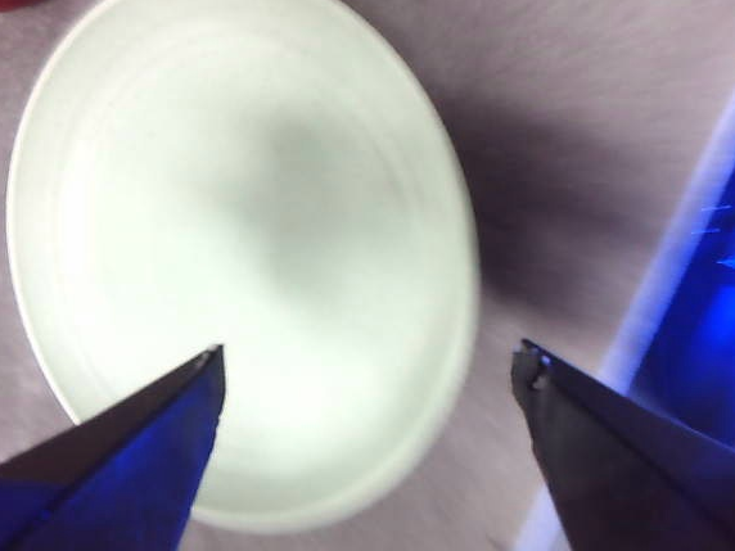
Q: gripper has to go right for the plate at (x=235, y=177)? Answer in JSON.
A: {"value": false}
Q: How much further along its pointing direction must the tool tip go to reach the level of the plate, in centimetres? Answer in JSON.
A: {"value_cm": 9.2}
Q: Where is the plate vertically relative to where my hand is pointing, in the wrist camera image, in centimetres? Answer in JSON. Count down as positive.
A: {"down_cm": -2.0}
